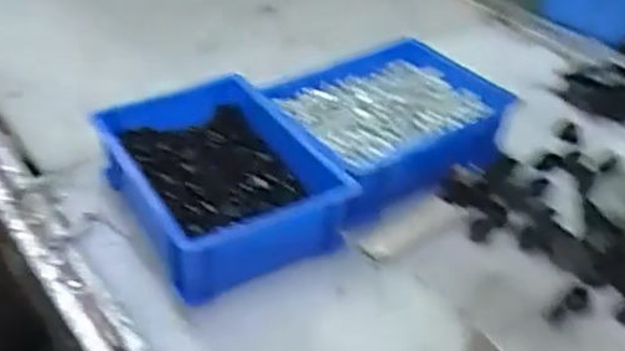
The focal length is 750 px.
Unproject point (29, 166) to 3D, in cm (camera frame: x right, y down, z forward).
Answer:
(-26.0, -0.8, 67.2)

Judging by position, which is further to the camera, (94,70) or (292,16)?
(94,70)

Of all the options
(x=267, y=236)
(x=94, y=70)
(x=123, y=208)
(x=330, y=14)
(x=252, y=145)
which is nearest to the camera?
(x=267, y=236)

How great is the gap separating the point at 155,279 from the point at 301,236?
0.11 meters

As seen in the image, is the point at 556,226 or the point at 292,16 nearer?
the point at 556,226

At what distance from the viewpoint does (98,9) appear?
1.03 m

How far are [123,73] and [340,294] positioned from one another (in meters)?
0.64

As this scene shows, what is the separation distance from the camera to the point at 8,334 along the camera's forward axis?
1364 millimetres

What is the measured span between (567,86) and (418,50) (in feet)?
0.61

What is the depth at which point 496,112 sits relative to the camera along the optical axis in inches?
26.69

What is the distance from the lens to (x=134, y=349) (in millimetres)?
506

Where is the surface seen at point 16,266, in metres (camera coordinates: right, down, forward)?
(-0.241, 0.074, 0.596)

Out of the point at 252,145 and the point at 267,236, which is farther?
the point at 252,145

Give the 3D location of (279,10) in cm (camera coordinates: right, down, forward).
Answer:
(-4.2, -20.7, 94.9)

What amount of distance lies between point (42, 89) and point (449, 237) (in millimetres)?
714

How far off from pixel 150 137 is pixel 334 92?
179 mm

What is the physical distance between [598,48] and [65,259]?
0.63m

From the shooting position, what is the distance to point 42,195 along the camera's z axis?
631 millimetres

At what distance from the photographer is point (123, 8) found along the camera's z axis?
1.01 m

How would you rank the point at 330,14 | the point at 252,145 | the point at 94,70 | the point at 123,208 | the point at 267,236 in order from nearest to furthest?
1. the point at 267,236
2. the point at 123,208
3. the point at 252,145
4. the point at 330,14
5. the point at 94,70

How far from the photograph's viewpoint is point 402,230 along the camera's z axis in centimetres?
62.9

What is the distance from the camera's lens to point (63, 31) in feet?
3.49

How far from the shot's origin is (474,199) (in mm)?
661
